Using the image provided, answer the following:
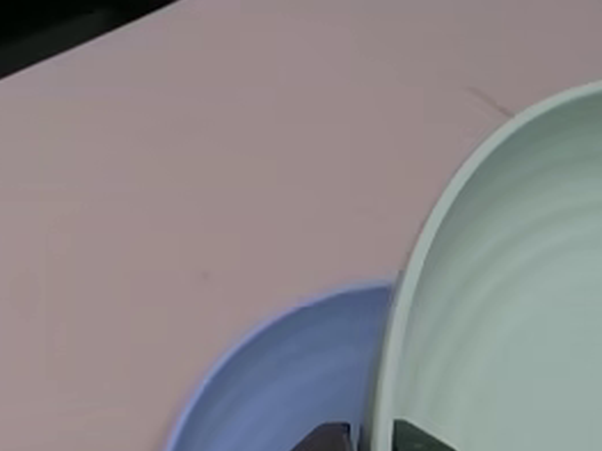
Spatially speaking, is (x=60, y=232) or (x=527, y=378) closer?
(x=527, y=378)

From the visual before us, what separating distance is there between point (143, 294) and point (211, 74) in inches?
4.98

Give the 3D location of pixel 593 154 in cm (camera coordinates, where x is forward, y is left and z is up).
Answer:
(16.6, -5.3, 1.2)

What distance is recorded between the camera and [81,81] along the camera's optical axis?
1.097 ft

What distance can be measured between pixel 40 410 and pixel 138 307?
4.7 cm

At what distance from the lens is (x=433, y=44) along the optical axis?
1.452 feet

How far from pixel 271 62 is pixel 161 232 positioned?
12.2 centimetres

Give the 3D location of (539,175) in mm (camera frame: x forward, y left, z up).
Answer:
(159, -41, 8)

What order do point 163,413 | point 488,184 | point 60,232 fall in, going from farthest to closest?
point 60,232
point 163,413
point 488,184

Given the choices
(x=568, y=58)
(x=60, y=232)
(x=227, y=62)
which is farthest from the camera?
(x=568, y=58)

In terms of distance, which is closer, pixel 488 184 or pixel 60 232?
pixel 488 184

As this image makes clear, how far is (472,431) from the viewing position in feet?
0.47

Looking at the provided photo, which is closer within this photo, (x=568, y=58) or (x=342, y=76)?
(x=342, y=76)

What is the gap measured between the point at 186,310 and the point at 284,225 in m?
0.06

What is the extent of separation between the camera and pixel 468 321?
0.15m

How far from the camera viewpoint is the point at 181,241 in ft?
0.95

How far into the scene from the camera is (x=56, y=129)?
12.23 inches

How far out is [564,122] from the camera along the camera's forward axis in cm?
15.8

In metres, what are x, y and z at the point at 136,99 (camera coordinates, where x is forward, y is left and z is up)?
(0.336, 0.060, 0.045)

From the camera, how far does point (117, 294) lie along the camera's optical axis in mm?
264

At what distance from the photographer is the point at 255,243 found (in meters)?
0.30

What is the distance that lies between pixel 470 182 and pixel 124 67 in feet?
0.77

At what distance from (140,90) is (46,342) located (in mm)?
129
